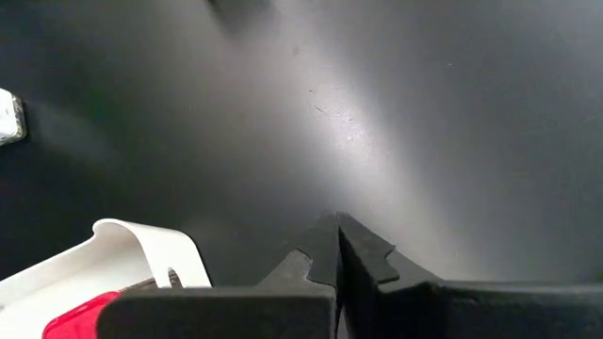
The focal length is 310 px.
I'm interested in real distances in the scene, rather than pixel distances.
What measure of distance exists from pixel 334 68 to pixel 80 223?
0.819 ft

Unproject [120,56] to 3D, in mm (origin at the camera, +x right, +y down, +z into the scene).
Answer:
(-165, -104, 271)

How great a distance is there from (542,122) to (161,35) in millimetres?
331

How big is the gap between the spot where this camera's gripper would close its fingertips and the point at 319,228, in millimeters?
21

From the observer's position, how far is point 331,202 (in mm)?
242

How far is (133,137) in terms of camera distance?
260 millimetres

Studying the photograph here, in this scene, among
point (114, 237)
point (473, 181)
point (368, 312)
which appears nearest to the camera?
point (368, 312)

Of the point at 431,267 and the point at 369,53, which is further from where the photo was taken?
the point at 369,53

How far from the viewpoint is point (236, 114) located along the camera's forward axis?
257 mm

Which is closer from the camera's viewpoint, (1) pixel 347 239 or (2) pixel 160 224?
(1) pixel 347 239

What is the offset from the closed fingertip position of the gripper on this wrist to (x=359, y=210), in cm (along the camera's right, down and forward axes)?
(3.4, 1.2, 13.1)

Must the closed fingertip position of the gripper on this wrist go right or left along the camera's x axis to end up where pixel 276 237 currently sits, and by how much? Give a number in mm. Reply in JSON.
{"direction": "left", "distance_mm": 32}

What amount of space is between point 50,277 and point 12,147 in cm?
12.6

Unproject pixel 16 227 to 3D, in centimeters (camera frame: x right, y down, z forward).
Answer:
(-24.2, 4.7, 25.4)

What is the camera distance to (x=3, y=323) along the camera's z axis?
238mm

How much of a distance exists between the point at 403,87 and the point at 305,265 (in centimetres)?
22.3

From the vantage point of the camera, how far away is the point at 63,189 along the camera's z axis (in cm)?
25.7

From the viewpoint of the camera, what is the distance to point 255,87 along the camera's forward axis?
260 millimetres

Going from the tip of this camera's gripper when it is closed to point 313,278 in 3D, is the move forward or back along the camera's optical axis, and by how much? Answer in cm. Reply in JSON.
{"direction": "back", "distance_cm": 4.9}

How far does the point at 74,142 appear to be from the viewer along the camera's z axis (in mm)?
262

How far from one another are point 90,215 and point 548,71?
0.397 metres

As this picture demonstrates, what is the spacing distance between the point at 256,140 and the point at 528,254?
228 mm

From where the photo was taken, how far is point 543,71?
0.807ft

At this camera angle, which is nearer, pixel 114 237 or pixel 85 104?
pixel 114 237

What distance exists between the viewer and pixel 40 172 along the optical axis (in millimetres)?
260

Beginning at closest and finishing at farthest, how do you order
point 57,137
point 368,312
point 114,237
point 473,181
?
point 368,312 → point 114,237 → point 473,181 → point 57,137

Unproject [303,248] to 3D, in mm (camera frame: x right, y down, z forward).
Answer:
(0, 19, 75)
